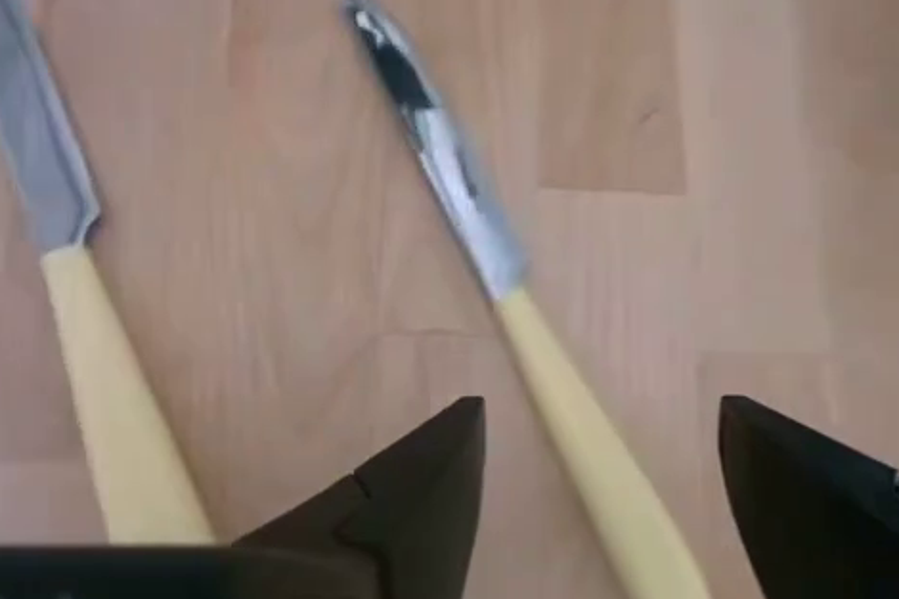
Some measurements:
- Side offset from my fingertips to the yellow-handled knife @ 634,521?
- Right: 1.5 centimetres
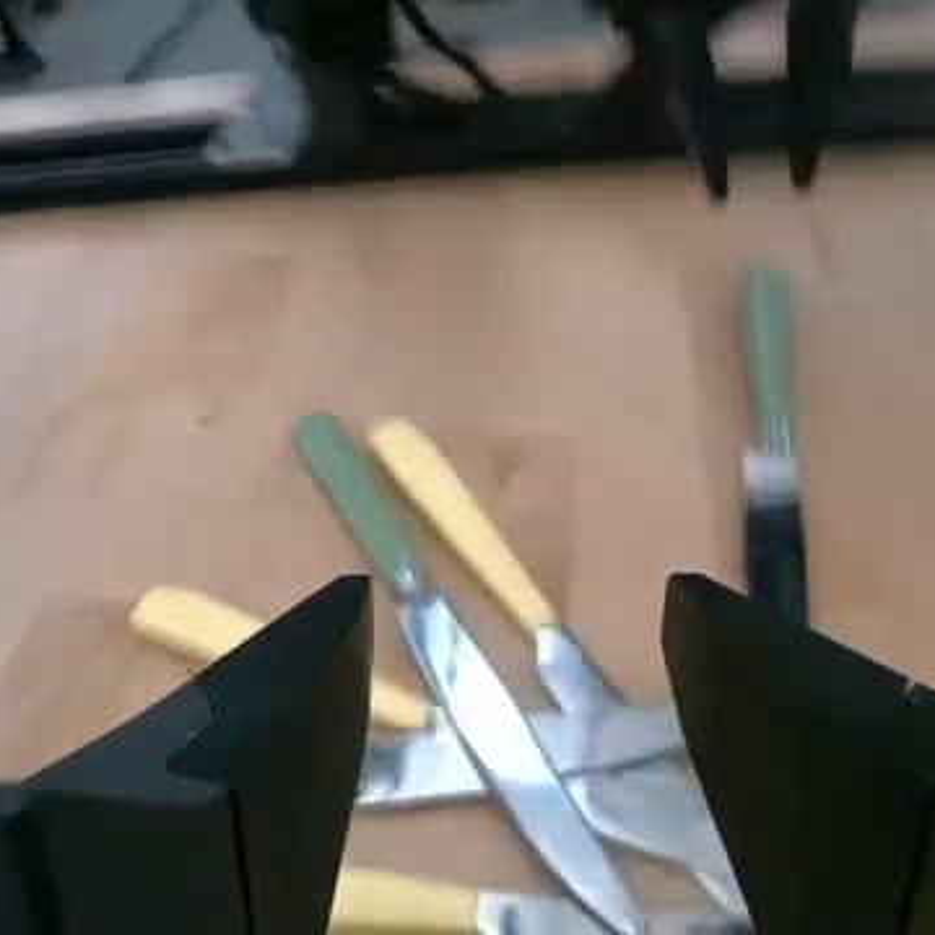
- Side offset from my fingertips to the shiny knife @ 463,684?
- Left: 0.5 centimetres
